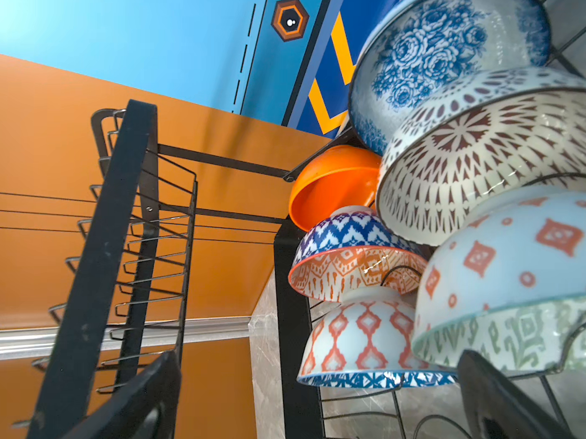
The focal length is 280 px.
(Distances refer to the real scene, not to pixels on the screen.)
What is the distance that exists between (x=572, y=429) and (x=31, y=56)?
0.561 m

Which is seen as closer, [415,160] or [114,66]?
[415,160]

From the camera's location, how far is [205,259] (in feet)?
2.109

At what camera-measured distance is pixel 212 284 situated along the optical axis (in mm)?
717

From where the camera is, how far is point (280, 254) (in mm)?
454

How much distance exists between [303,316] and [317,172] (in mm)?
242

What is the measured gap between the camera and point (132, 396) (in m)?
0.079

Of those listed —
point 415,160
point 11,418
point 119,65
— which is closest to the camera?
point 415,160

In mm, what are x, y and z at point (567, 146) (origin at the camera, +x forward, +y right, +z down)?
(138, 149, -37)

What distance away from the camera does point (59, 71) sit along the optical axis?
346 millimetres

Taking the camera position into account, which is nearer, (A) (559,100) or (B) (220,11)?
(A) (559,100)

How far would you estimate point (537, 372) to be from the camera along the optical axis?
15.9 centimetres

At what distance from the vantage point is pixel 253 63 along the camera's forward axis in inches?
14.51

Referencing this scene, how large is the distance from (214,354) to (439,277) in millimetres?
817

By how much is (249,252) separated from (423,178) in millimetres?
511

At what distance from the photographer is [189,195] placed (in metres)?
0.509

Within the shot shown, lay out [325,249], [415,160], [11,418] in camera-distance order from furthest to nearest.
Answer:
[11,418], [325,249], [415,160]

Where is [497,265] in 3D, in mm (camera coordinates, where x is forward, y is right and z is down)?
(87, 67, 14)

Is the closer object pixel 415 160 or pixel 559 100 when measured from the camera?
pixel 559 100

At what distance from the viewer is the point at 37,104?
1.210 feet

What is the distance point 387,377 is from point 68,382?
228mm

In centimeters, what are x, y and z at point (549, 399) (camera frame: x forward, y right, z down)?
(16.0, 15.4, 10.1)

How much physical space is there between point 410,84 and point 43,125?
44.9 cm
